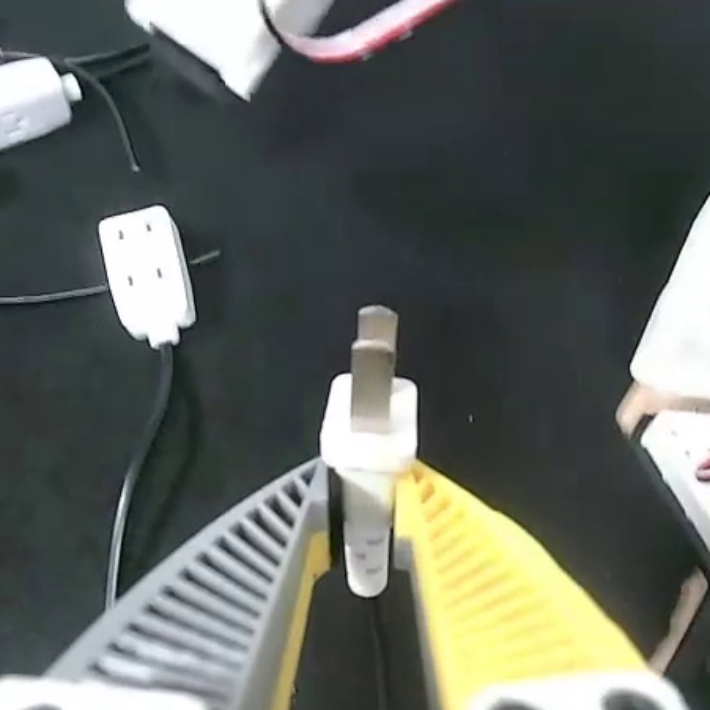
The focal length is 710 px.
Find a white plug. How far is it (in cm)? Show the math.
Position in the image: (140, 241)
Opposite edges: (133, 212), (163, 344)
Size in the image = sqrt((163 - 133)^2 + (344 - 212)^2) = 135 px
Physical size: about 5.8 cm
Depth = focal length * physical size / size in the image = 710 * 5.8 / 135 = 30.5 cm
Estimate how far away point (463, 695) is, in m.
0.08
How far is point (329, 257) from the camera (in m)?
0.32
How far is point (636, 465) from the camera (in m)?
0.28
